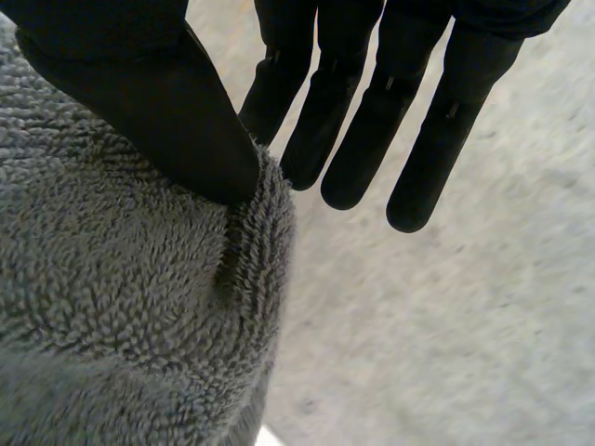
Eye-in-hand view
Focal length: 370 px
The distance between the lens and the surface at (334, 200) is 0.14 metres.
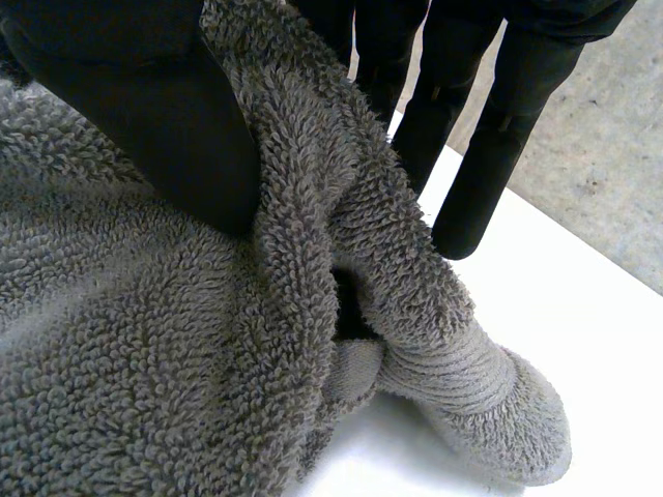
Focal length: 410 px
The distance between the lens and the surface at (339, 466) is 0.17 metres.
